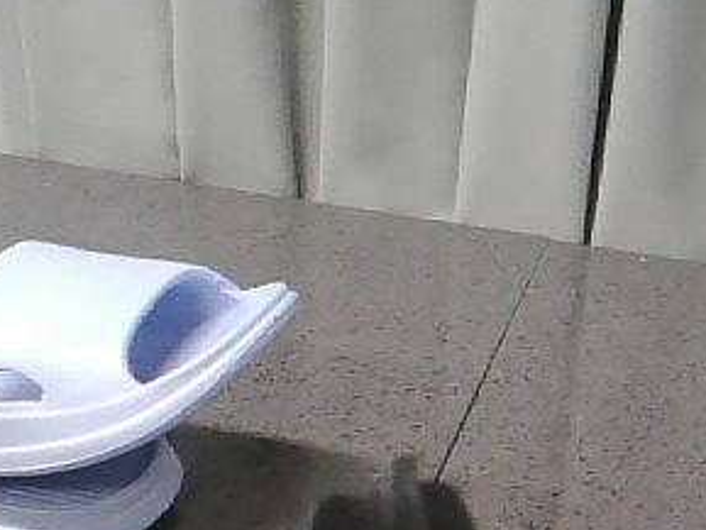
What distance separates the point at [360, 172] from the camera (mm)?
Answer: Roughly 823 millimeters from the viewpoint.
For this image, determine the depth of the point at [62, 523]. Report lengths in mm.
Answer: Somewhere near 444 millimeters.
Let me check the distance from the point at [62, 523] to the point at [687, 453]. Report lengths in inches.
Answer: ~10.9 inches
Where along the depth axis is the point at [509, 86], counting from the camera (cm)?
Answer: I'd estimate 76.6 centimeters.
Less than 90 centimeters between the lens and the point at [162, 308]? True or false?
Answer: True
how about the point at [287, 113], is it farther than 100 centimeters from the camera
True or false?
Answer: False
